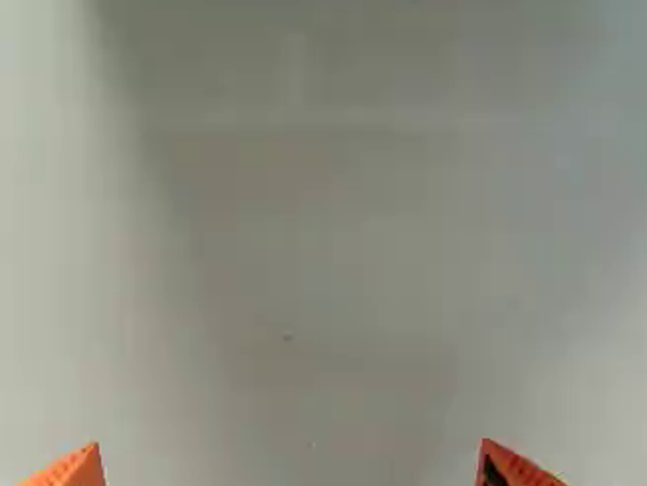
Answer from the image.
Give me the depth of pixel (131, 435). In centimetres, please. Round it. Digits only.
31
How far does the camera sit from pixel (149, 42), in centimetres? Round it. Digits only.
24
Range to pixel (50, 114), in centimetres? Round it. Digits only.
25
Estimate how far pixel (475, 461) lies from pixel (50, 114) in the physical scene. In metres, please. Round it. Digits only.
0.31
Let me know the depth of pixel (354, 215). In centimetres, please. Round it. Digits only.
25
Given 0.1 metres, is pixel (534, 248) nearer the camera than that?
no
